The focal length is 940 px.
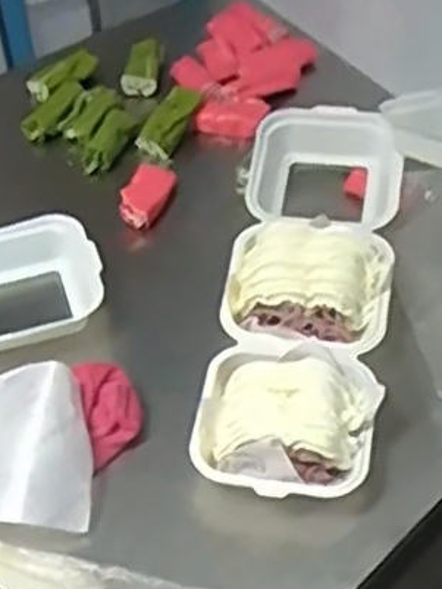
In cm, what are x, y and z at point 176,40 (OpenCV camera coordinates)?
(-5.0, -27.9, 108.4)

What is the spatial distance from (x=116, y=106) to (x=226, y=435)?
43.3cm

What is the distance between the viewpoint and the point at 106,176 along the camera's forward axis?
0.977 meters

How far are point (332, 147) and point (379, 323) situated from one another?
0.223 m

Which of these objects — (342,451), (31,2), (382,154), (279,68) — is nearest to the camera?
(342,451)

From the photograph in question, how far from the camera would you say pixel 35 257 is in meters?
0.886

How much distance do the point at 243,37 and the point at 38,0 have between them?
0.910 meters

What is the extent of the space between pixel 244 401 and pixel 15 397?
0.194 meters

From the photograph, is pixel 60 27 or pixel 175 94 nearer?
pixel 175 94

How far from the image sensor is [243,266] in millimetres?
842

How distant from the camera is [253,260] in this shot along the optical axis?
0.844m

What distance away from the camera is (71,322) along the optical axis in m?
0.823

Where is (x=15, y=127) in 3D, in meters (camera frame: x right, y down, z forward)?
(-0.216, -0.175, 1.000)

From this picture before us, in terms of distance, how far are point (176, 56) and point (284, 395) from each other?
485 millimetres

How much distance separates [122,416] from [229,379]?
0.310 feet

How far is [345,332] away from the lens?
32.24 inches

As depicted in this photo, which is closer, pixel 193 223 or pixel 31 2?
pixel 193 223

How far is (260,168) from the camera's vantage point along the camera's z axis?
3.071ft

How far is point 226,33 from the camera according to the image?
1.086 meters

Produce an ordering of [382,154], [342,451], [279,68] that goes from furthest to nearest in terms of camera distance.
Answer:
[279,68]
[382,154]
[342,451]

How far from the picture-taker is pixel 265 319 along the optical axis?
2.683 feet

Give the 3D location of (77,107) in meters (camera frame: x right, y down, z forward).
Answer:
(-0.152, -0.194, 1.010)

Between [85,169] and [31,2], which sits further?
[31,2]
